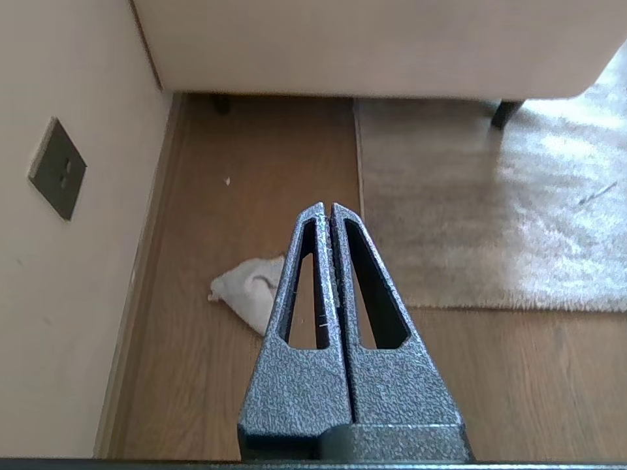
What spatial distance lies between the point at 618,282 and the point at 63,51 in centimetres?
98.1

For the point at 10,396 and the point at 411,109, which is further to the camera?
the point at 411,109

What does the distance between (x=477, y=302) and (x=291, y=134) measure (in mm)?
528

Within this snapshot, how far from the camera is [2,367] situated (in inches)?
14.73

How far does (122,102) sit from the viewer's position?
638mm

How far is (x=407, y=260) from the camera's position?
833 mm

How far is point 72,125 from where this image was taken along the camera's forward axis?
19.37 inches

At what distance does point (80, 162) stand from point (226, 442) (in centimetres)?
46.7

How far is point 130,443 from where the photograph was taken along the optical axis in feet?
2.123

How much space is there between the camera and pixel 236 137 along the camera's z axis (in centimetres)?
96.5

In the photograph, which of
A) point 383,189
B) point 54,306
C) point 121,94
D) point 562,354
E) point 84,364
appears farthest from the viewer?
point 383,189

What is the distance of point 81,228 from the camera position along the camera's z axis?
1.706 ft

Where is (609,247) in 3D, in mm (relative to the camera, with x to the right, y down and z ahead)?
(583, 24, 877)

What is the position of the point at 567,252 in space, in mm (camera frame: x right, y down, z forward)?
(496, 36, 864)

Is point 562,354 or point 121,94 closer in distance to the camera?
point 121,94

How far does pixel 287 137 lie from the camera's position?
974 mm

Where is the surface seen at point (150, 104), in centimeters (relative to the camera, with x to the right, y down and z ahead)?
(-30.1, -24.0, 77.4)

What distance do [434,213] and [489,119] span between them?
318mm

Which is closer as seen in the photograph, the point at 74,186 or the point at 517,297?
the point at 74,186

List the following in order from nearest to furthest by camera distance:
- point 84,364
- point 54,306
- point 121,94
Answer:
point 54,306
point 84,364
point 121,94

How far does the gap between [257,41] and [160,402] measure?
2.057ft

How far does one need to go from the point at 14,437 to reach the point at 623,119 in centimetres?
131.3

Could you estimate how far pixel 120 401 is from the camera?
2.064 ft
